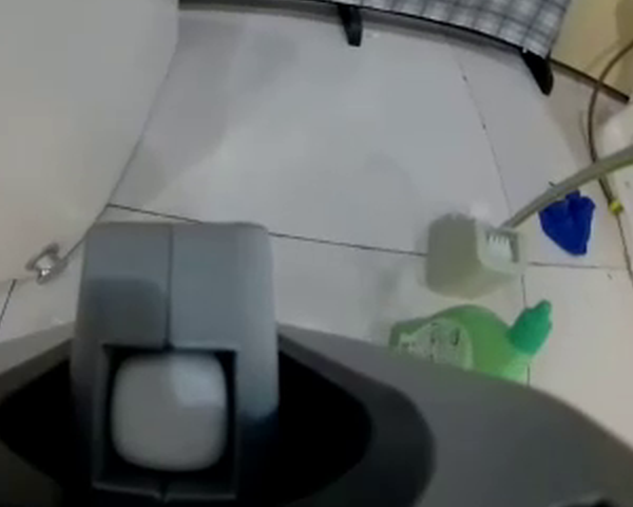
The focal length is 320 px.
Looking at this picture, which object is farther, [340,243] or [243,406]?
[340,243]

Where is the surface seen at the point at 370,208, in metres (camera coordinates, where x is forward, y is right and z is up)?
(0.535, 0.086, 0.069)

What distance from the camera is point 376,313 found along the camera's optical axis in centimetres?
49.0

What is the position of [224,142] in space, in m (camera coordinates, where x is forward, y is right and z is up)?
(0.495, -0.144, 0.182)

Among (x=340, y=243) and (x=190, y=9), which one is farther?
(x=190, y=9)

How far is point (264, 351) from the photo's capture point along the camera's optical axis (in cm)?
7.9

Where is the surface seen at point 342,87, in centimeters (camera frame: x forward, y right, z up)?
(59.8, 7.0, 31.5)

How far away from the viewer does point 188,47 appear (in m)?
0.533

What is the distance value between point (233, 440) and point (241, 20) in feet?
2.552

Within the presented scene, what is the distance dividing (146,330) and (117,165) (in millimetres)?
439

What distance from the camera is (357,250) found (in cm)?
50.8

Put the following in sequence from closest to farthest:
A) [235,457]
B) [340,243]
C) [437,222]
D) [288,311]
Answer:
[235,457] < [288,311] < [340,243] < [437,222]

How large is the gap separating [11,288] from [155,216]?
24.9cm

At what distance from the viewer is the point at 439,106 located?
652 mm

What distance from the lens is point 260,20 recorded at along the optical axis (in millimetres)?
606

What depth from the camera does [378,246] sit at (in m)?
0.520

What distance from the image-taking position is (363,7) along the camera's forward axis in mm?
626

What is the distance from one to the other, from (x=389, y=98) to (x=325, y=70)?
5.43 inches

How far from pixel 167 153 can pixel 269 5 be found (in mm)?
488

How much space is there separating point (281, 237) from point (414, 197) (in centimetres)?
24.1

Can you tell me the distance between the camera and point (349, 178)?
54.0 cm

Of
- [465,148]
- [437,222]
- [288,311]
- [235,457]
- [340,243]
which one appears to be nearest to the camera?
[235,457]
